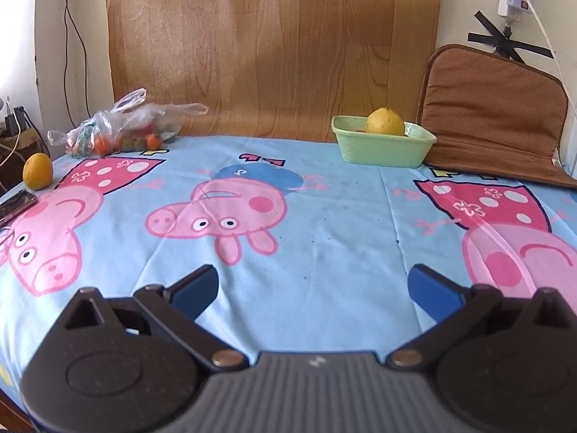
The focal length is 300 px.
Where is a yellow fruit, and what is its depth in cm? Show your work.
Position in the image: (385, 122)
Endpoints: (367, 119), (404, 122)
Apparent size = √((404 - 367)² + (122 - 119)²) = 37 px
Actual size ≈ 6.0 cm
Distance from the camera = focal length × actual size / apparent size = 300 × 6.0 / 37 = 48.6 cm
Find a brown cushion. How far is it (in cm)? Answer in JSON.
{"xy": [493, 121], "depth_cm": 55.2}
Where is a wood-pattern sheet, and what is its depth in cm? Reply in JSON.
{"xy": [269, 27], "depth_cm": 52.4}
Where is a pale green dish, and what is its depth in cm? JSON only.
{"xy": [381, 152], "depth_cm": 46.1}
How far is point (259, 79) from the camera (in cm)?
58.5
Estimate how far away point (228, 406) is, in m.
0.04
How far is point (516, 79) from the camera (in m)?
0.50
